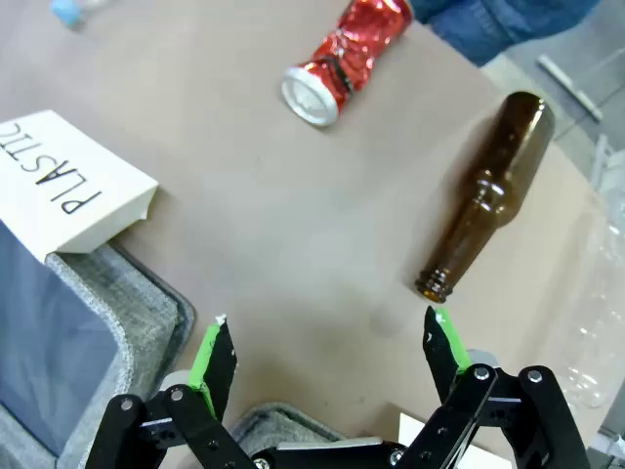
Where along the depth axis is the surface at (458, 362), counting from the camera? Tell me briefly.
It's 10.2 cm away.
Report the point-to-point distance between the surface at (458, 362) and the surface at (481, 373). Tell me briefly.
Looks like 1.0 cm.
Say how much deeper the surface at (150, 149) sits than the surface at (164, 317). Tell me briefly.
The surface at (150, 149) sits 5.1 cm further back.
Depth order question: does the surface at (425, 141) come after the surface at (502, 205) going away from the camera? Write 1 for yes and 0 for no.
1
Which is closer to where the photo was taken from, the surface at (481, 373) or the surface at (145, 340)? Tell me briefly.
Going with the surface at (481, 373).
